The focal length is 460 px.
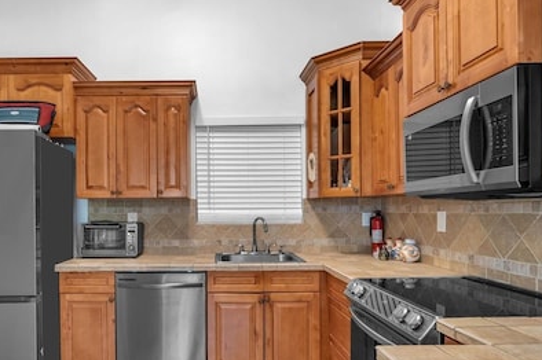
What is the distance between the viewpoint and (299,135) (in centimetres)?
401

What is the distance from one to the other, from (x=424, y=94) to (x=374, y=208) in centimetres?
173

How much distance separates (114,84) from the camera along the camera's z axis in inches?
135

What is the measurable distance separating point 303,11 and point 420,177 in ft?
7.42

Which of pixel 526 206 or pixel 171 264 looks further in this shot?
pixel 171 264

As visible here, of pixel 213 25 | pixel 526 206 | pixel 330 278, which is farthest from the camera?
pixel 213 25

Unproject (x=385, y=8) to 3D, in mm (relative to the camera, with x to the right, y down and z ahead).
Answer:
(897, -1358, 3982)

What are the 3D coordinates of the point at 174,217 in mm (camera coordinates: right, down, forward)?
(-815, 318, 3785)

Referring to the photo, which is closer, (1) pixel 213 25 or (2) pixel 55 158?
(2) pixel 55 158

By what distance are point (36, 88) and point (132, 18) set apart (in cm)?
103

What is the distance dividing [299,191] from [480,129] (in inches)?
89.1

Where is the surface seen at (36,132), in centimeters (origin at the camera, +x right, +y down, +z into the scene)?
(-148, -30, 280)

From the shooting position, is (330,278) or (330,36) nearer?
(330,278)

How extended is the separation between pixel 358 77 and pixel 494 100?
1678mm

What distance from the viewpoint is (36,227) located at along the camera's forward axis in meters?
2.74

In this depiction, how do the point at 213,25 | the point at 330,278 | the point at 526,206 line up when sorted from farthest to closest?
the point at 213,25 > the point at 330,278 > the point at 526,206

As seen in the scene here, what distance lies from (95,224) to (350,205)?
2.06 metres

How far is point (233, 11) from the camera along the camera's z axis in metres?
3.98

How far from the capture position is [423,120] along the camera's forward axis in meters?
2.26

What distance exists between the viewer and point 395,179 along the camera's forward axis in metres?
2.95

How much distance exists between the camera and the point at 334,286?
2.95m

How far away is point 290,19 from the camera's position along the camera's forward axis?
4.02 metres

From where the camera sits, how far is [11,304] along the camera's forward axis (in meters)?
2.66
